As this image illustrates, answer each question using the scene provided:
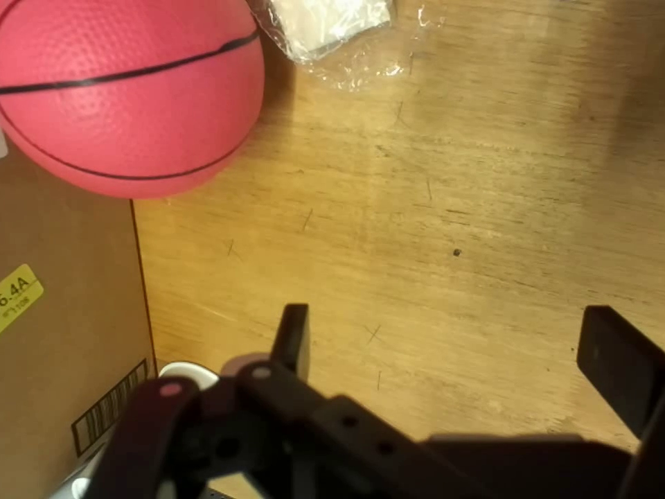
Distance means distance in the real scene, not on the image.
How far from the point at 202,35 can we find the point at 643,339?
0.18 m

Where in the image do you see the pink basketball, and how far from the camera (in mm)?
(120, 100), 192 mm

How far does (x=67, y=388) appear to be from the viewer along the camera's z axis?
1.139ft

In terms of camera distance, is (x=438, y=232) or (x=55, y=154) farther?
(x=438, y=232)

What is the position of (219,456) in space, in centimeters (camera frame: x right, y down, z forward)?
(-2.5, 4.6, 11.3)

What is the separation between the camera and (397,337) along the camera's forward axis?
0.32 metres

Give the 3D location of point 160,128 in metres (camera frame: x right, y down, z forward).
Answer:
(-0.067, -0.048, 0.203)

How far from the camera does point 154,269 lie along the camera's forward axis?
0.39 metres

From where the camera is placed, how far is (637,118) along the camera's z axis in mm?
215

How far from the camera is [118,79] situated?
0.617 feet

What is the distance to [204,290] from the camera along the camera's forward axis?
375 mm

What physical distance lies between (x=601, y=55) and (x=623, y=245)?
8.9cm

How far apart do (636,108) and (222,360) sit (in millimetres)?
325

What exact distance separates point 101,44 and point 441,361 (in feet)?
0.81

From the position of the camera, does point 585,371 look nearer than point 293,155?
Yes

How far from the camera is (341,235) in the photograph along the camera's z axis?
304mm

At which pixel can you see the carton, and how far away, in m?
[68, 299], 0.328 m

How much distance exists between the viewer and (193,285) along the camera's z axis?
0.38m

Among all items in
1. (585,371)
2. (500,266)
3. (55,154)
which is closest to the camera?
(585,371)
